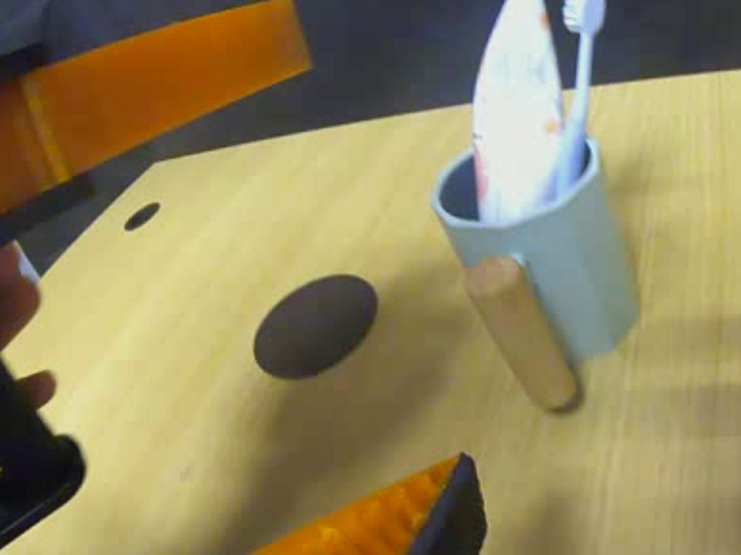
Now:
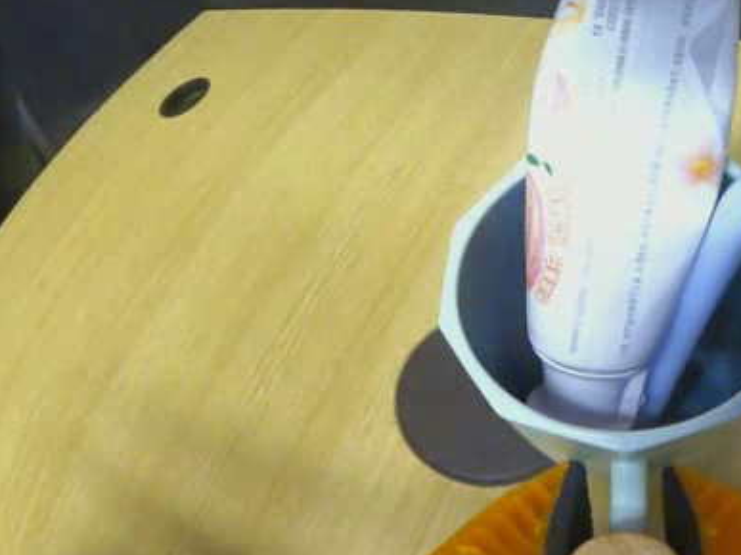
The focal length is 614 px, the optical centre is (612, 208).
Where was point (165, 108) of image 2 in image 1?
[128, 225]
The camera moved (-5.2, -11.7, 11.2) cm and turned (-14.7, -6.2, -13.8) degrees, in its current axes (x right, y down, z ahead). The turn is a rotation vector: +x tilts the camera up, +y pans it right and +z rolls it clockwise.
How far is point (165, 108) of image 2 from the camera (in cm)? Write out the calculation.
Match in image 1: (128, 225)
Lens distortion: too large to triangulate
Estimated depth ≈ 35.8 cm
